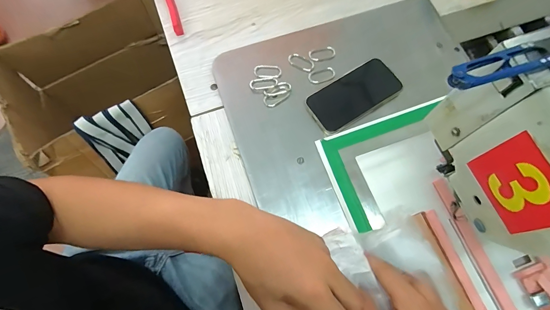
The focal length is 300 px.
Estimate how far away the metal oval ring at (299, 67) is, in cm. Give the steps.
Opposite edges: (288, 56), (313, 69)
Physical span across the line of sight ≈ 4.6 cm
Apparent span = √((313 − 288)² + (69 − 56)²) = 28 px
Depth = focal length × physical span / apparent span = 300 × 4.6 / 28 = 49.3 cm
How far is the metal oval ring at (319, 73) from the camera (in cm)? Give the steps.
Opposite edges: (308, 79), (335, 72)
Physical span across the line of sight ≈ 4.5 cm
Apparent span = √((335 − 308)² + (79 − 72)²) = 28 px
Depth = focal length × physical span / apparent span = 300 × 4.5 / 28 = 48.2 cm
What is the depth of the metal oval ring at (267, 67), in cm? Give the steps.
Opposite edges: (253, 71), (281, 71)
Physical span across the line of sight ≈ 4.5 cm
Apparent span = 281 − 253 = 28 px
Depth = focal length × physical span / apparent span = 300 × 4.5 / 28 = 48.2 cm
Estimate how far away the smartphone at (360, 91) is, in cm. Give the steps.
Opposite edges: (315, 119), (393, 73)
Physical span across the line of sight ≈ 14.1 cm
Apparent span = √((393 − 315)² + (119 − 73)²) = 91 px
Depth = focal length × physical span / apparent span = 300 × 14.1 / 91 = 46.5 cm
